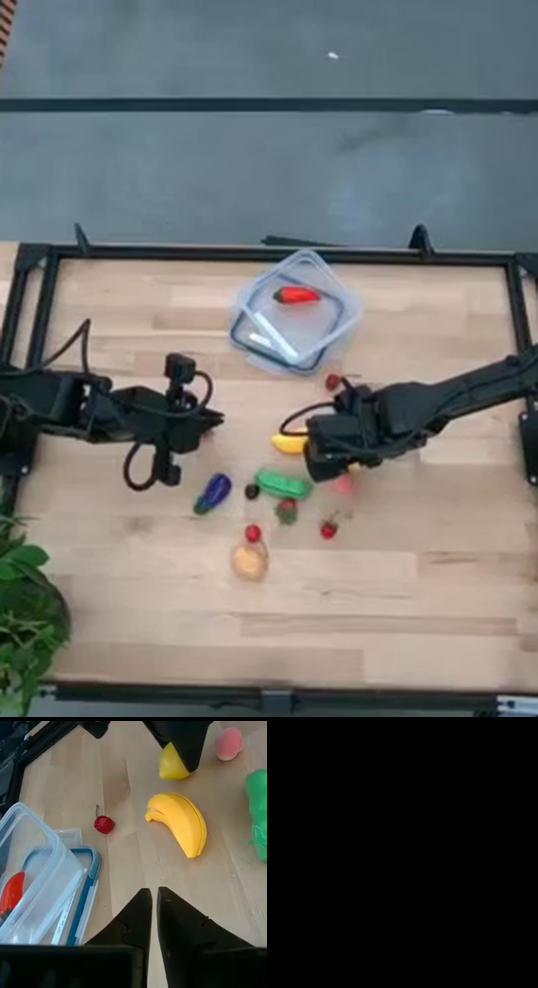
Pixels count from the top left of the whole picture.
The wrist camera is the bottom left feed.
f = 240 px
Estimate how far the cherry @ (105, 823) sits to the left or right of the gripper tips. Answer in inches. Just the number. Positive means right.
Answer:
-1.9
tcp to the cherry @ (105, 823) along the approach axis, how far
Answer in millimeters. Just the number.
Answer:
222
